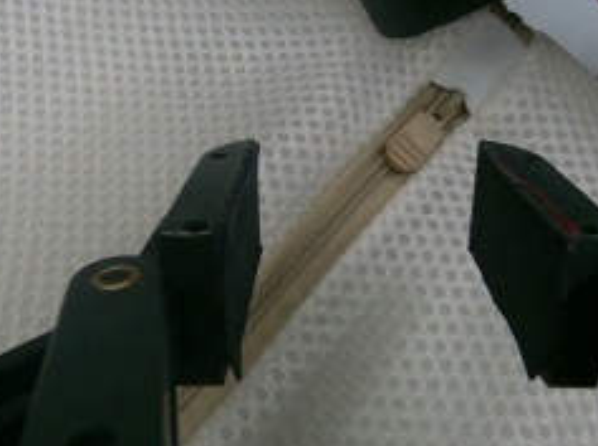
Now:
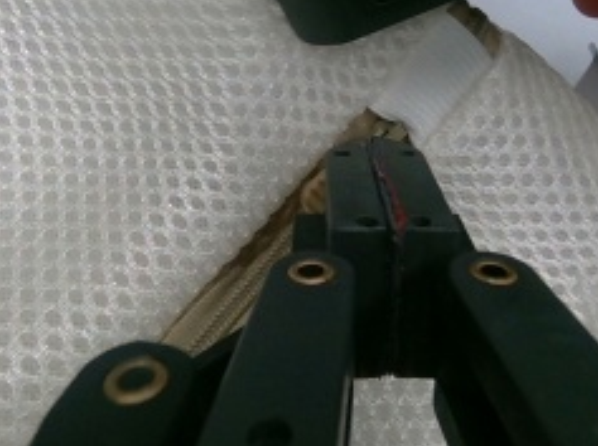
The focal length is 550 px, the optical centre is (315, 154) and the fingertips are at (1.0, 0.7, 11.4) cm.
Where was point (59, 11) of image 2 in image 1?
[196, 18]
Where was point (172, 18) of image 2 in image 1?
[288, 21]
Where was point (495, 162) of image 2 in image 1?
[533, 120]
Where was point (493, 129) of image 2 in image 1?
[530, 97]
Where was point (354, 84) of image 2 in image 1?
[421, 61]
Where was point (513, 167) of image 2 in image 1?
[548, 124]
